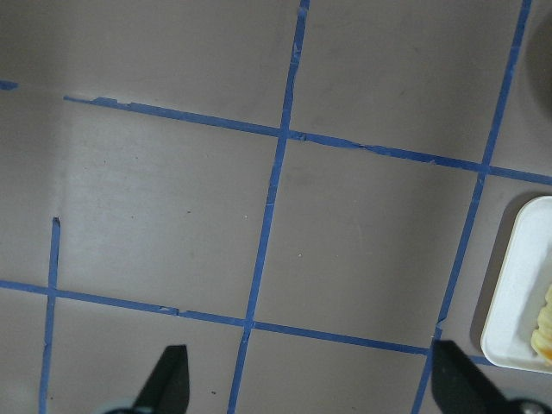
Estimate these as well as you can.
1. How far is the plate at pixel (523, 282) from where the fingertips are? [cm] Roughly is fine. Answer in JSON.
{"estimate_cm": 44}
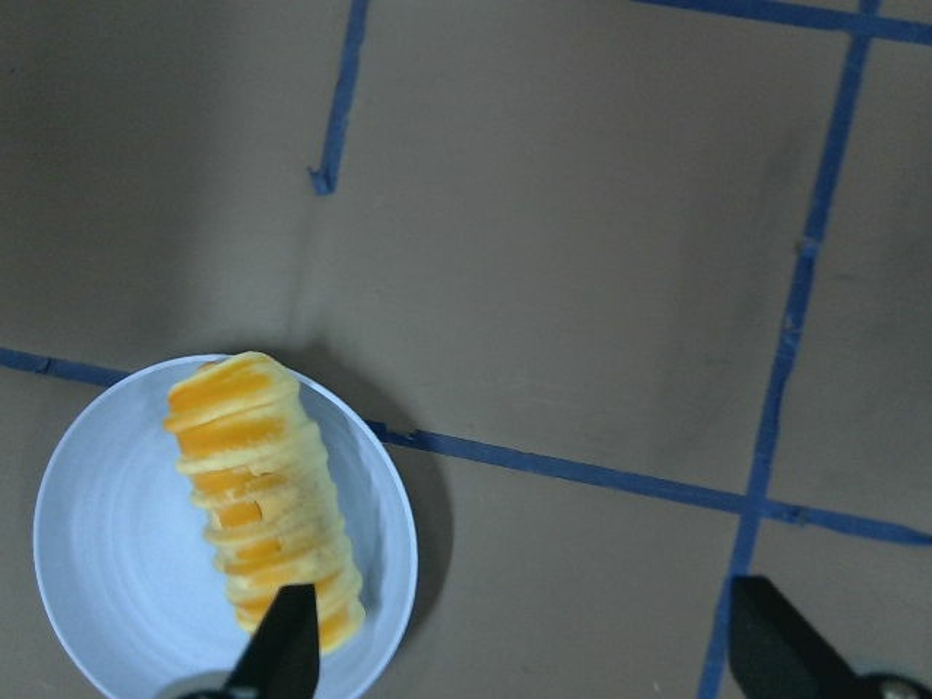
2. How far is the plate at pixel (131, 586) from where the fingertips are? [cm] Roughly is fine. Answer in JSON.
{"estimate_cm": 29}
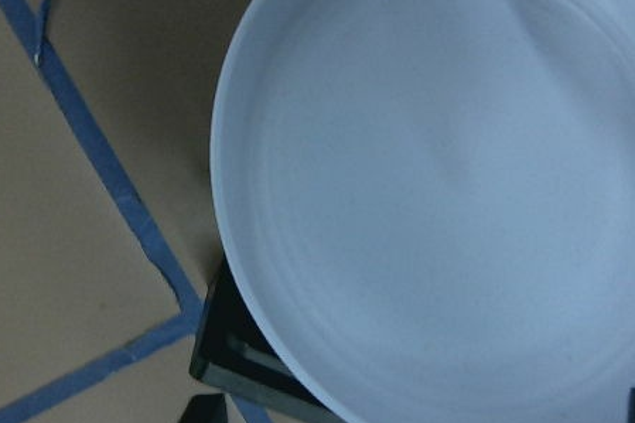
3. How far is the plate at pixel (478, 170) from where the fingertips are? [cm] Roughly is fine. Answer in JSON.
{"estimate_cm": 12}
